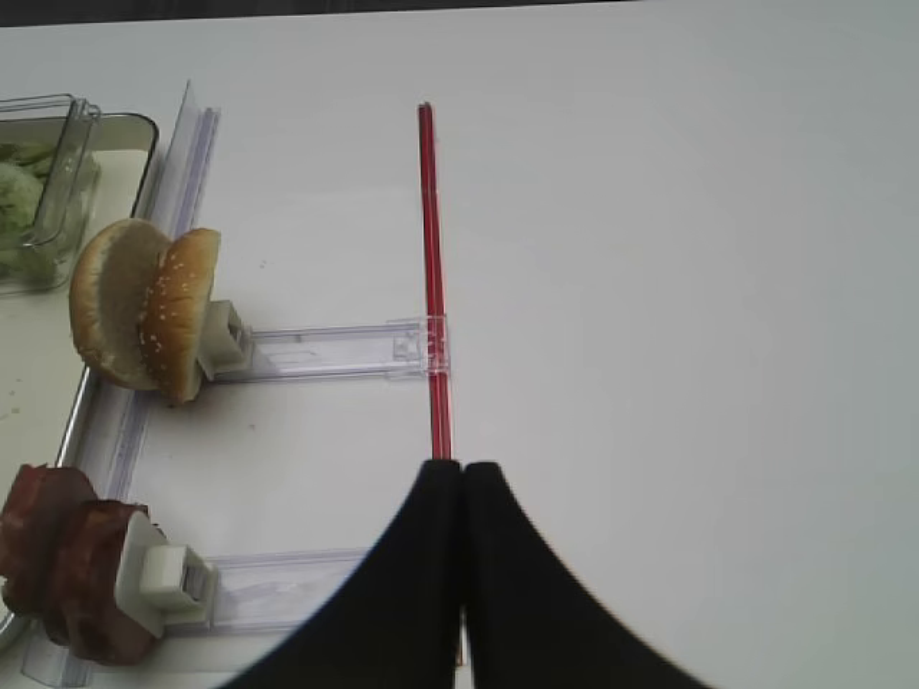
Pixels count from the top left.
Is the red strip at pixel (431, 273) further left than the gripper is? yes
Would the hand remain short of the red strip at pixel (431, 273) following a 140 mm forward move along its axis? yes
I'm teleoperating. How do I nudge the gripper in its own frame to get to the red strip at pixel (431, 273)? 16 mm to the left, 50 mm down and 269 mm forward
